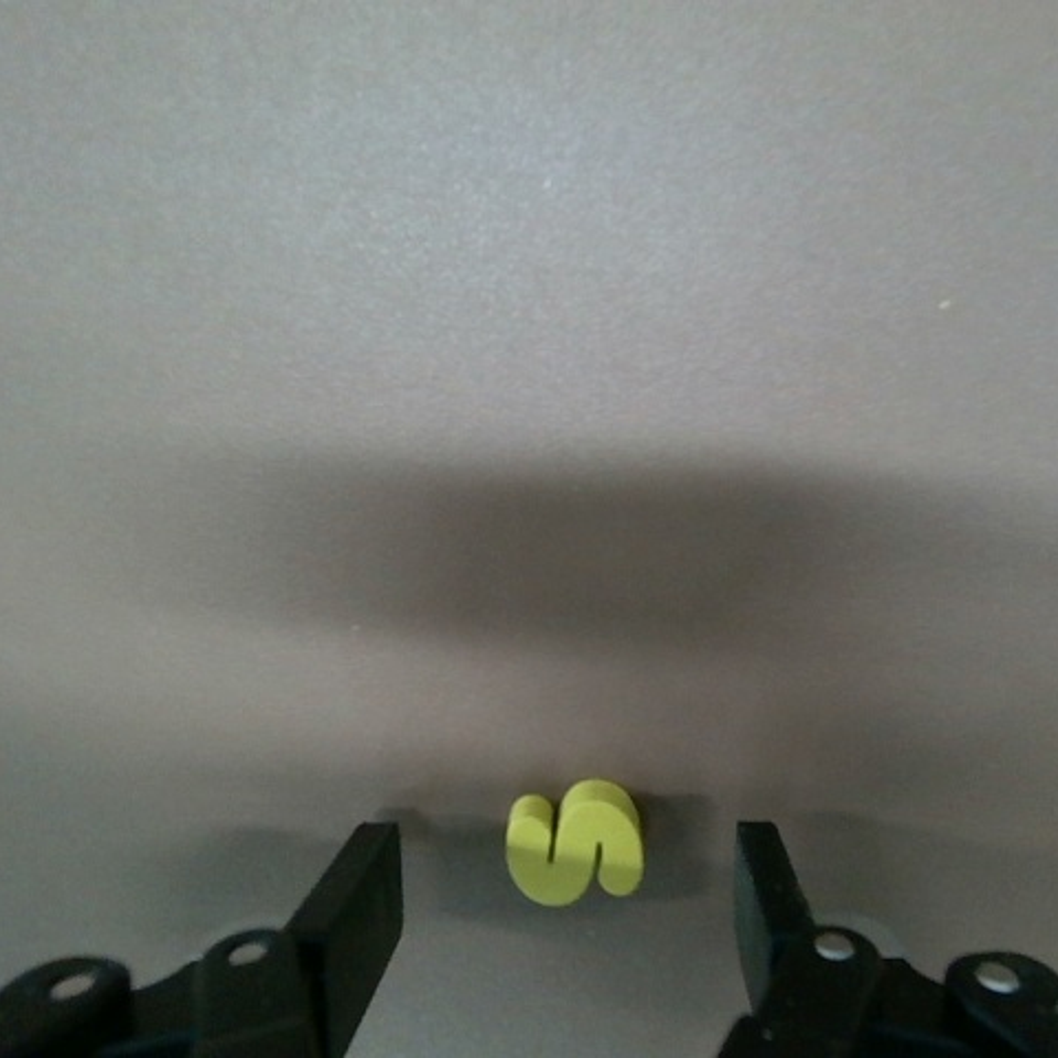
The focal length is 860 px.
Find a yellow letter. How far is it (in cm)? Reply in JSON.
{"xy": [596, 838], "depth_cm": 15.3}
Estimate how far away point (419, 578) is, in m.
0.149
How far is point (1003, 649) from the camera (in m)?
0.156
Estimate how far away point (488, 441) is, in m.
0.145
